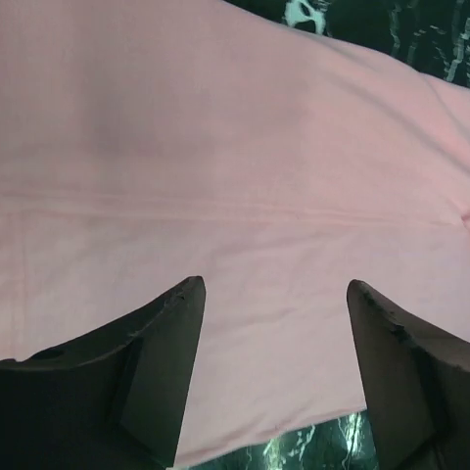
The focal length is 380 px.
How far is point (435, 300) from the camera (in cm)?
37.8
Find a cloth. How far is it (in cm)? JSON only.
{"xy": [158, 142], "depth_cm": 20.8}
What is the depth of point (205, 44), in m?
0.206
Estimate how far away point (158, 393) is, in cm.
9.4
